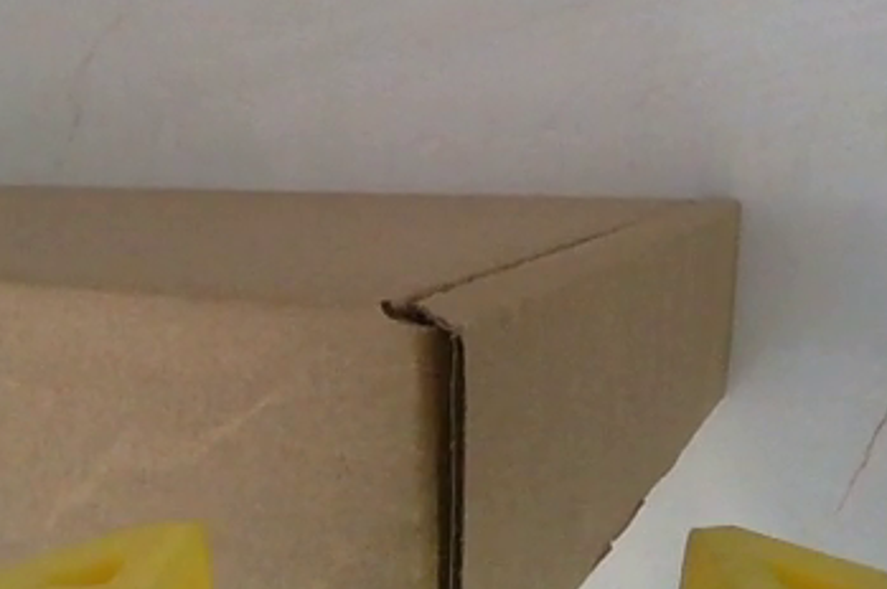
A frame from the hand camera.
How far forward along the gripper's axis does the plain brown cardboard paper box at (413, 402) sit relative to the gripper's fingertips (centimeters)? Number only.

2.6

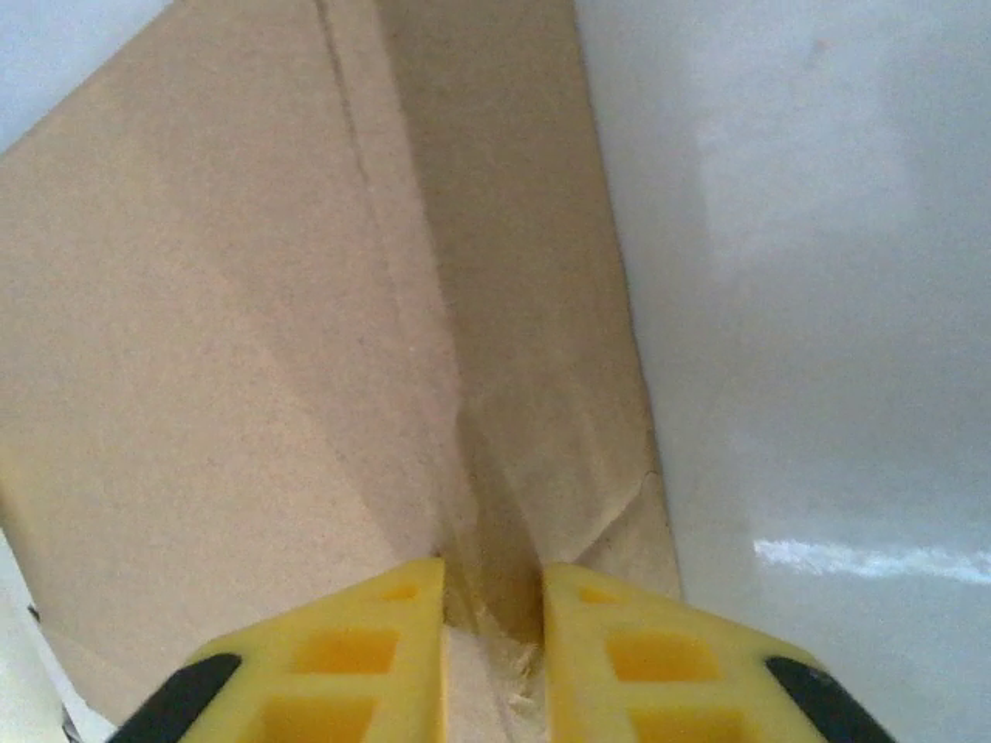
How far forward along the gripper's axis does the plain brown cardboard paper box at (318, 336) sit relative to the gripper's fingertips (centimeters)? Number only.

4.5

